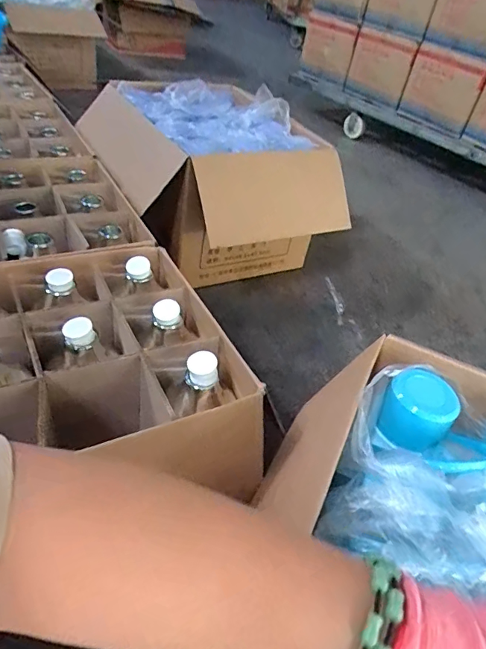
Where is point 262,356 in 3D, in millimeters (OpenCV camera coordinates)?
(54, 89, 1269)

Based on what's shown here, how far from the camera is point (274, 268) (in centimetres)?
158.4

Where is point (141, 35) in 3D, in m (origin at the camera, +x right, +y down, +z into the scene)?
(-0.526, -1.493, 2.393)

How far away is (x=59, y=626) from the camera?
0.628ft

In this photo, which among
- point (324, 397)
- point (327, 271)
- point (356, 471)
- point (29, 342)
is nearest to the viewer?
point (356, 471)

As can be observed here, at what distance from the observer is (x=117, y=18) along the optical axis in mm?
2253

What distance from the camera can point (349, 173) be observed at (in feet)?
6.61

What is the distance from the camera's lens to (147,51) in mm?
2523

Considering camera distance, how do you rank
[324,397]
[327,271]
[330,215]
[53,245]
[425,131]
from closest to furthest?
[324,397] < [53,245] < [330,215] < [327,271] < [425,131]

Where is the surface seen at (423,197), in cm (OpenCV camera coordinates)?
(86.2, -60.6, 220.8)

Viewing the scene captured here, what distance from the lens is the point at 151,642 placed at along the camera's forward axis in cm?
19.1

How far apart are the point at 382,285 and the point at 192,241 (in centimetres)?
75.0

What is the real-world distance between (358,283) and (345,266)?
98 mm

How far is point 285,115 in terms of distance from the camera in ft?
4.78

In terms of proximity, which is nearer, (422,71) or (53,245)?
(53,245)

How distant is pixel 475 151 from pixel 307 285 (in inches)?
58.07

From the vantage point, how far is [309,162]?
132.0cm

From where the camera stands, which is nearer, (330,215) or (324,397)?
(324,397)

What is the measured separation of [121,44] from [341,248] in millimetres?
1623

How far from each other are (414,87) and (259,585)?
9.328ft

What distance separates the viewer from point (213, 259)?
1363mm

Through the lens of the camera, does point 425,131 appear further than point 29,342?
Yes

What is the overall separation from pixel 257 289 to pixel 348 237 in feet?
1.89
